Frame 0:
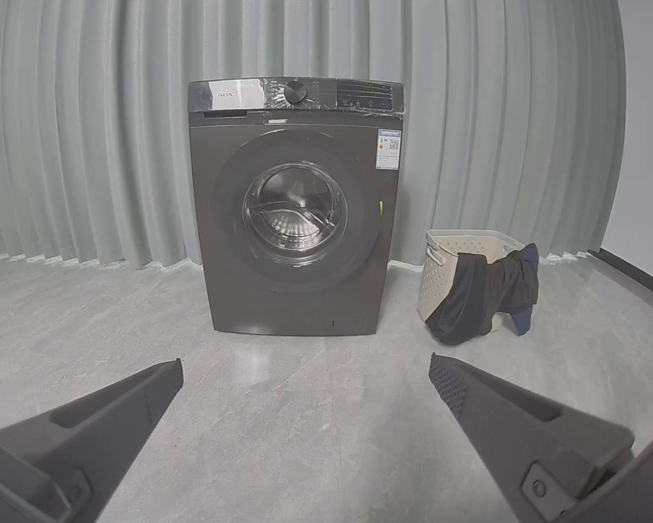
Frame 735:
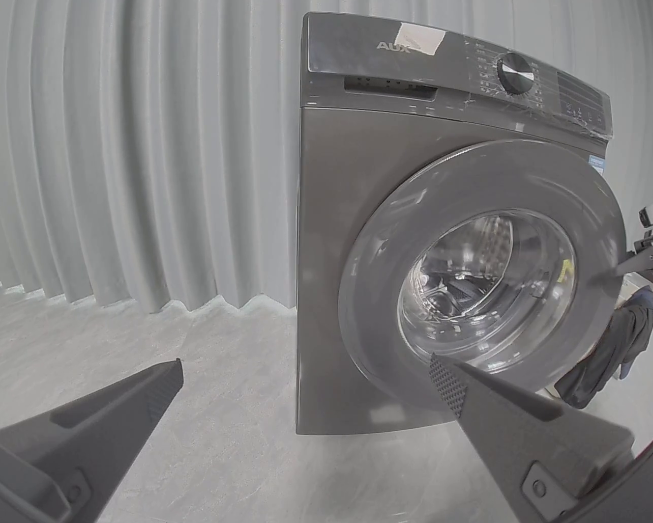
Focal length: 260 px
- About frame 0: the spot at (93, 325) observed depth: 835 millimetres
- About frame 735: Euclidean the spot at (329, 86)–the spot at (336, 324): 347 millimetres
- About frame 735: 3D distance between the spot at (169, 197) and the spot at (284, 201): 393 millimetres
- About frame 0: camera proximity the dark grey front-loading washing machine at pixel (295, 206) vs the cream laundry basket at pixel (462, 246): the dark grey front-loading washing machine
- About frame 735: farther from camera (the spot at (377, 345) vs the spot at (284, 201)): the spot at (284, 201)
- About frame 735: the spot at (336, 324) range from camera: 433 millimetres
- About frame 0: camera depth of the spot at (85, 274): 1145 millimetres
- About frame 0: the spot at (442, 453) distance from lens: 577 millimetres
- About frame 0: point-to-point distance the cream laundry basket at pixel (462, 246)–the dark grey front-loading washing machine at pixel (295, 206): 740 millimetres
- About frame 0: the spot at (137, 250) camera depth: 1223 millimetres
